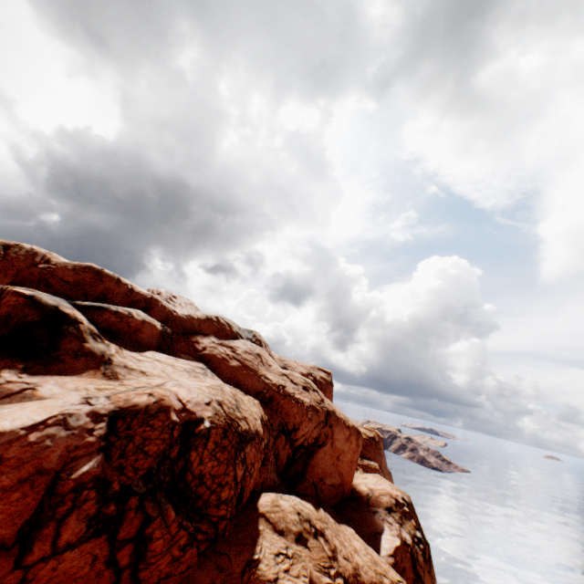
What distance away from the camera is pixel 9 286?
64.5 feet

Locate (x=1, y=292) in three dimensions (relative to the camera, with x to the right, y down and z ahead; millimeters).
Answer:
(-20217, 32, 20312)

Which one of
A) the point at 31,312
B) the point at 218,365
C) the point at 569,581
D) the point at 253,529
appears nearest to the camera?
the point at 253,529

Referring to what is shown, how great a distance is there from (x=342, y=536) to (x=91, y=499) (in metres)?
18.1

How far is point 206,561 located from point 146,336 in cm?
1704

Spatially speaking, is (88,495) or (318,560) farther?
(318,560)

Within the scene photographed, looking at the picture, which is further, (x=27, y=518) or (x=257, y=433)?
(x=257, y=433)

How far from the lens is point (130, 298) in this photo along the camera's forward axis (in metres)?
28.2

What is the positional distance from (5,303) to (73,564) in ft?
54.1

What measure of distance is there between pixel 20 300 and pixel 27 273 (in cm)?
722

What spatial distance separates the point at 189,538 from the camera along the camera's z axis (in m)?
14.5

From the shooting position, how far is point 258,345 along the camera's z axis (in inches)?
1459

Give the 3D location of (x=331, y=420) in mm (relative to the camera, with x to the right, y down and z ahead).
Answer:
(4558, 14722, 33531)

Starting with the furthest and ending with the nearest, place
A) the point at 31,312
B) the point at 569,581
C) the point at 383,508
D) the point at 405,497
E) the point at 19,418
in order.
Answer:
1. the point at 569,581
2. the point at 405,497
3. the point at 383,508
4. the point at 31,312
5. the point at 19,418

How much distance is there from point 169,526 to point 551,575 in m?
82.6

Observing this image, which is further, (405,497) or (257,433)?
(405,497)

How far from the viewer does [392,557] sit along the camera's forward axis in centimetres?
2523

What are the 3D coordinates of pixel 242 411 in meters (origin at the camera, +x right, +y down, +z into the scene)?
(-3.50, 8.39, 20.56)

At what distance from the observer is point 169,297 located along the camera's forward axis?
130 feet

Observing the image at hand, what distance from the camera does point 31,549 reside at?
11.1 meters

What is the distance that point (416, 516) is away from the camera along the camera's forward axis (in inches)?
1375

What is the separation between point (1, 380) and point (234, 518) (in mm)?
15280

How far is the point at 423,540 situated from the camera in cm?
3050
